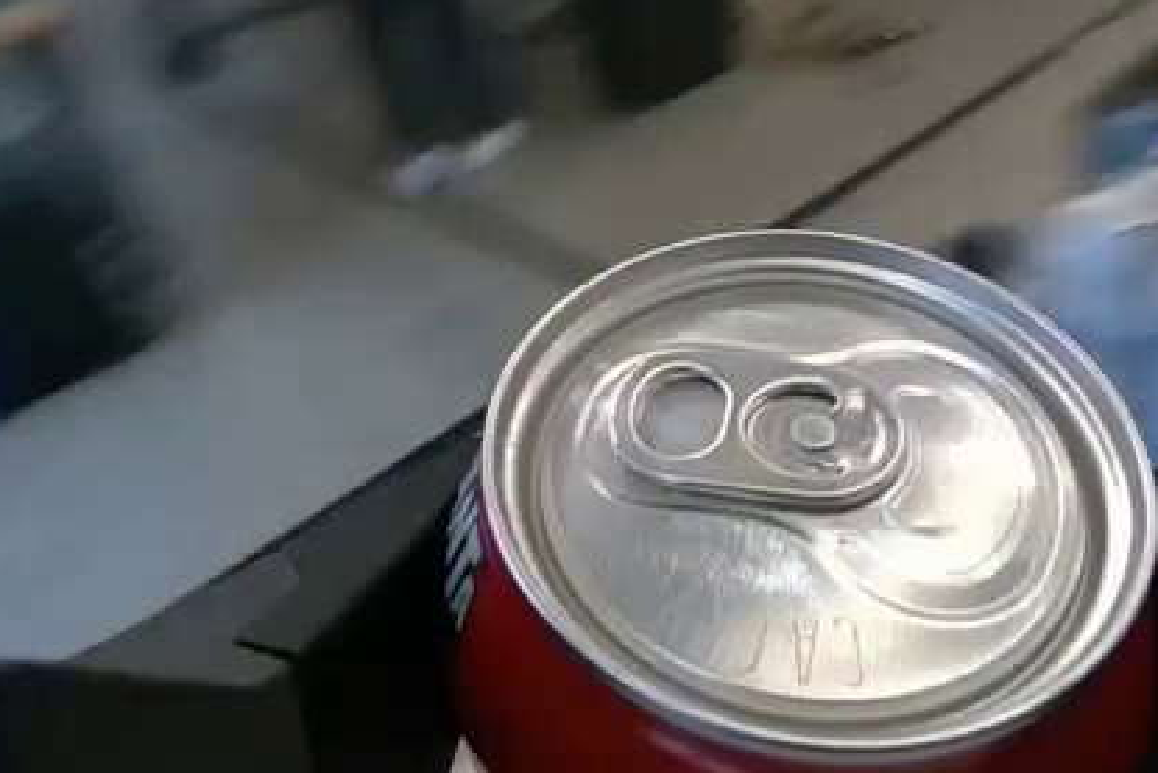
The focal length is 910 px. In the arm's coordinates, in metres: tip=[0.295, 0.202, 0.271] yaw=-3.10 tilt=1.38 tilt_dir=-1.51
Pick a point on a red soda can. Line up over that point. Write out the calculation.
Red soda can: pixel (807, 509)
Where the gripper would land: (790, 484)
Error right in the image ~ 0.001 m
Error up in the image ~ -0.029 m
Image right, in the arm's axes = (cos(yaw), sin(yaw)) = (cos(-3.10), sin(-3.10)) = (-0.999, -0.042)
Image up, in the arm's axes = (-sin(yaw), cos(yaw)) = (0.042, -0.999)
Move = error right * image right + error up * image up = 0.001 * (-0.999, -0.042) + (-0.029) * (0.042, -0.999) = (-0.002, 0.029) m
New position = tip + move = (0.295, 0.202) + (-0.002, 0.029) = (0.293, 0.231) m
Distance to move = sqrt((-0.002)**2 + 0.029**2) = 0.029 m
Already lined up (within 0.02 m)? 0.029 >= 0.02, so no
